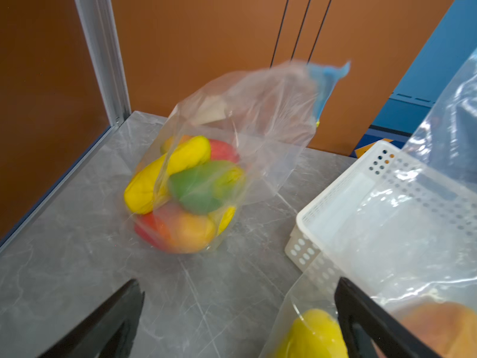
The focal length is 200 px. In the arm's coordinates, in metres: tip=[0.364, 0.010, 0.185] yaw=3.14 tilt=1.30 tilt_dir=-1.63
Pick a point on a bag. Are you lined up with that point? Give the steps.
Bag: at (218, 160)
Where the gripper would land if lowered straight down: (208, 354)
Offset right in the picture ≈ -0.015 m (measured parallel to the ground, though from here the point appears right of the landing spot)
Offset up in the picture ≈ 0.156 m
Picture right, in the arm's axes = (cos(yaw), sin(yaw)) = (cos(3.14), sin(3.14)) = (-1.000, 0.002)
Picture up, in the arm's axes = (-sin(yaw), cos(yaw)) = (-0.002, -1.000)
Move = offset right × picture right + offset up × picture up = -0.015 × (-1.000, 0.002) + 0.156 × (-0.002, -1.000) = (0.015, -0.156) m
Goal = tip + move = (0.364, 0.010) + (0.015, -0.156) = (0.379, -0.146) m
Length of the move = √(0.015² + (-0.156)²) = 0.157 m
Lined up (within 0.02 m)? 0.157 ≥ 0.02, so no
